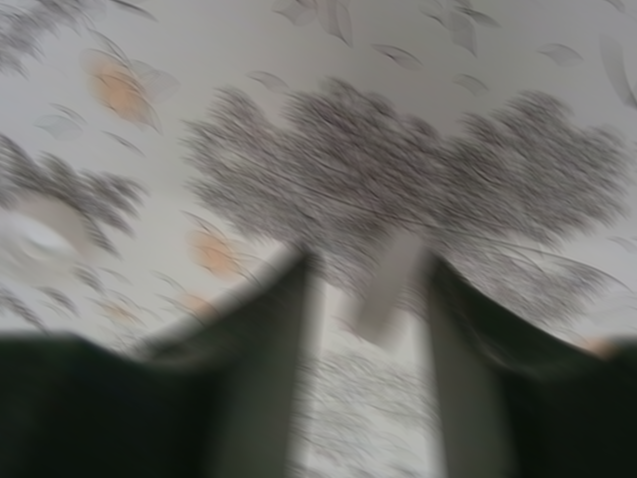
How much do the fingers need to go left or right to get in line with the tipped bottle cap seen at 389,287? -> Right: 0.7 cm.
